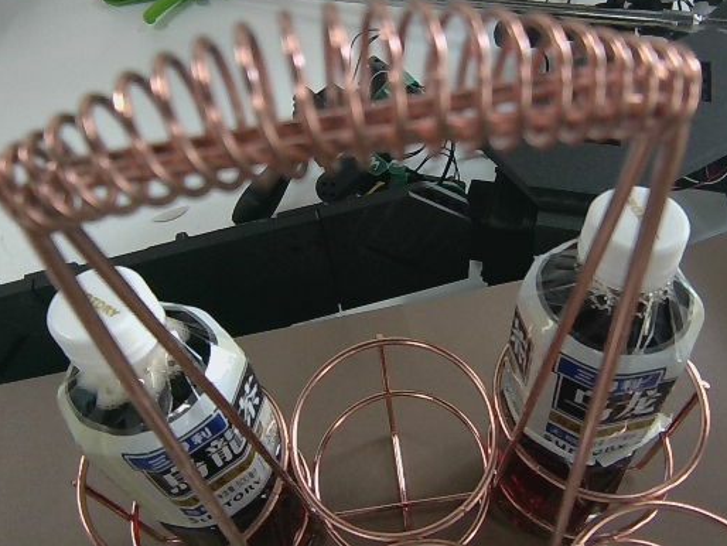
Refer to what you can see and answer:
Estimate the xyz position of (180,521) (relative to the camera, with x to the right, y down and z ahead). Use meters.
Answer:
(-0.071, 0.096, 0.260)

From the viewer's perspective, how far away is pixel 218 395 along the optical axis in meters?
0.165

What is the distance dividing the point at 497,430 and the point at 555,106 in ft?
0.726

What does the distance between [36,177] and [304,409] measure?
13.30 inches

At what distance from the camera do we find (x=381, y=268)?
487 millimetres

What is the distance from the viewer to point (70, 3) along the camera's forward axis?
2.894 ft

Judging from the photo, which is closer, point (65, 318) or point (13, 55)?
point (65, 318)

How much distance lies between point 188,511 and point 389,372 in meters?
0.188

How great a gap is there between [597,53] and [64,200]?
0.072 metres

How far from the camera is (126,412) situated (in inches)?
8.34

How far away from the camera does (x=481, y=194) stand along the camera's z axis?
0.505 meters

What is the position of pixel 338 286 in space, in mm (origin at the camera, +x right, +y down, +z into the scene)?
(-18, 10, 493)

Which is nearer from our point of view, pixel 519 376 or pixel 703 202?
pixel 519 376

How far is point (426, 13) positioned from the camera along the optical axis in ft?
0.307

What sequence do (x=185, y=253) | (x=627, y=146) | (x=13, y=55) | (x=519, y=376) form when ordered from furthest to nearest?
1. (x=13, y=55)
2. (x=627, y=146)
3. (x=185, y=253)
4. (x=519, y=376)

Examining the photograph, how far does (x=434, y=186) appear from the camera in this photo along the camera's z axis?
0.445 m

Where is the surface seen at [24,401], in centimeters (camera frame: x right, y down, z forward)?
(-21.8, 8.2, 43.1)

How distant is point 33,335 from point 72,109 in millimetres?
392

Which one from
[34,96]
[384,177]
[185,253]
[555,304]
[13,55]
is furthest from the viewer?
[13,55]

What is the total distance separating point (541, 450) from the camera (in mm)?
282

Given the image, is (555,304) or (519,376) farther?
(519,376)

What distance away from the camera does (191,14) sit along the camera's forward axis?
843 millimetres
